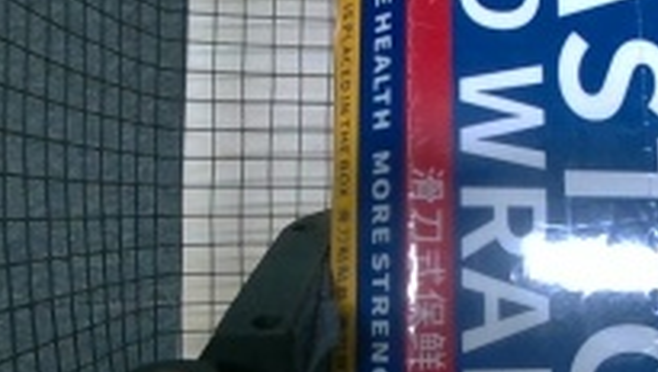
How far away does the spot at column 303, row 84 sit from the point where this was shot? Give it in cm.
36.4 centimeters.

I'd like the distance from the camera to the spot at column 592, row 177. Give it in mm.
75 millimeters.

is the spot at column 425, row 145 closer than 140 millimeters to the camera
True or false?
True.

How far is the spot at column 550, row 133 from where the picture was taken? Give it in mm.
75 millimeters.

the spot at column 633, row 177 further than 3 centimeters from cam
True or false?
True.

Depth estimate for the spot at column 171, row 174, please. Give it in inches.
38.1 inches.

